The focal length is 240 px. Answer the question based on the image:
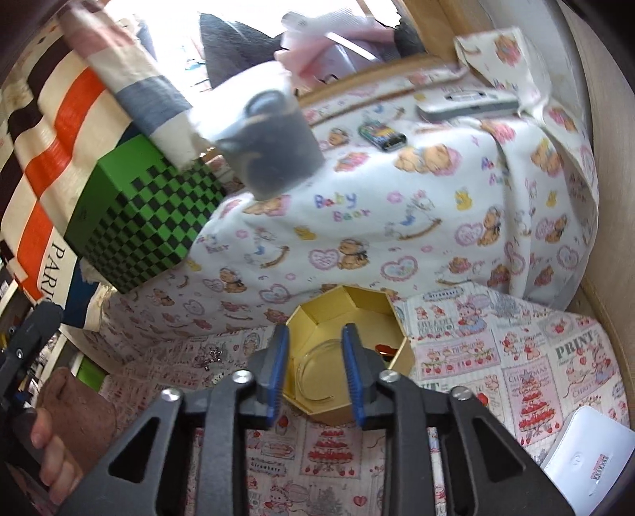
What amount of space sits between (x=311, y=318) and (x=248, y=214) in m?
0.127

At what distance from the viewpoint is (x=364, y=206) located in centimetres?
17.2

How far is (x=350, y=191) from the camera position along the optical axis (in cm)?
16.7

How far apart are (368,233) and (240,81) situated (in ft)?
0.513

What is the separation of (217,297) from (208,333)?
0.107m

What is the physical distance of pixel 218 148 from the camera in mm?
175

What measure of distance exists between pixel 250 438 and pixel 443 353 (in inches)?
7.83

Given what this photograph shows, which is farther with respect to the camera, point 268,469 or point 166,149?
point 166,149

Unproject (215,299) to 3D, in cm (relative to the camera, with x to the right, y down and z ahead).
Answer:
(-12.6, 4.0, 28.4)

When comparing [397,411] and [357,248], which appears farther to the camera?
[357,248]

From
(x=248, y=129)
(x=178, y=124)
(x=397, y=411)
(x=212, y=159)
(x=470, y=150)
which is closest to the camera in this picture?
(x=397, y=411)

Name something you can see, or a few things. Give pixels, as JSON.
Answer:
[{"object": "bangle", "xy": [314, 369]}]

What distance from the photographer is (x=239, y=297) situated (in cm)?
27.0

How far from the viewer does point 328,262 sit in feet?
0.736

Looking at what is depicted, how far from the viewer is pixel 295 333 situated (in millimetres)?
244

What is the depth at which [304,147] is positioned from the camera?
18.3 cm

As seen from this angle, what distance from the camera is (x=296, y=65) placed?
248mm

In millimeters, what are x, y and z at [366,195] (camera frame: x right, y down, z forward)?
(36, -52, 165)
